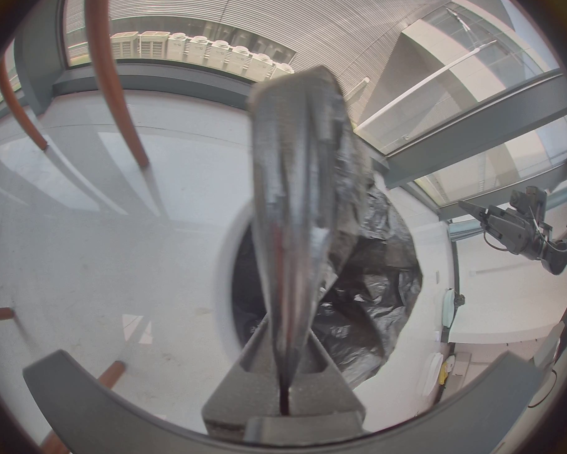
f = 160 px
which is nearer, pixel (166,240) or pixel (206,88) pixel (166,240)
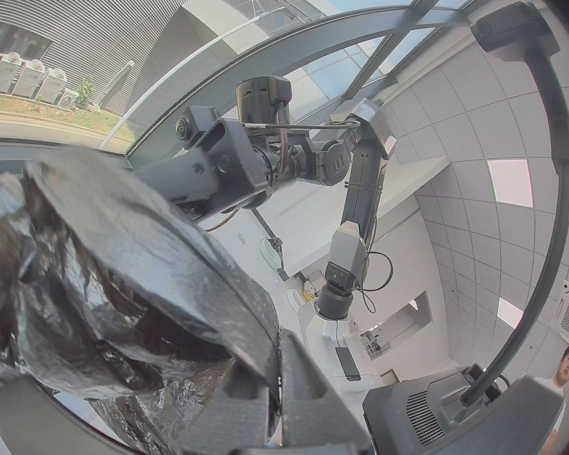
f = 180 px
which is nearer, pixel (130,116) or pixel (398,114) pixel (130,116)
